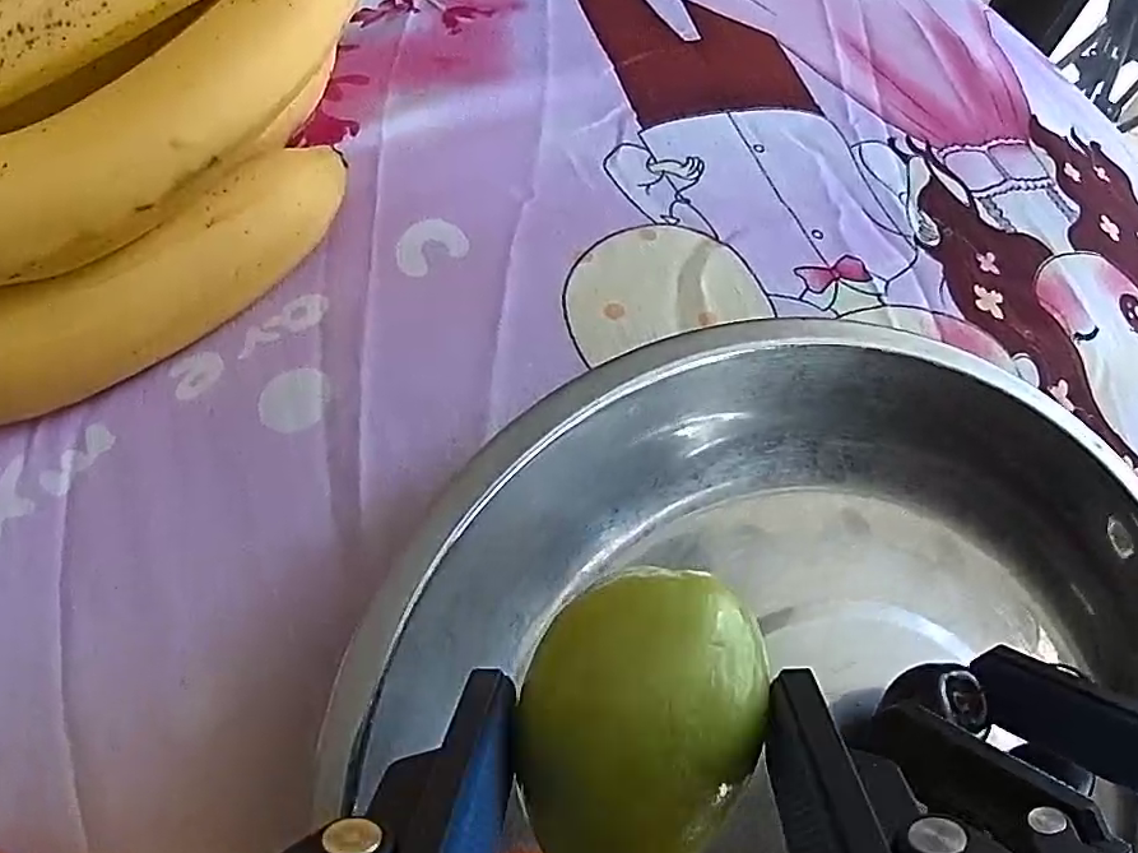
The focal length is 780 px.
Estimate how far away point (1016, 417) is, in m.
0.19
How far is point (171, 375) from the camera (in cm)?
17.3
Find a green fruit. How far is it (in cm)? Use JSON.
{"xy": [640, 710], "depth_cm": 10.7}
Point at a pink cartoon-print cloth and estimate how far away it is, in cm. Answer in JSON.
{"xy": [66, 636], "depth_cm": 13.9}
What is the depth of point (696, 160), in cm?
24.1
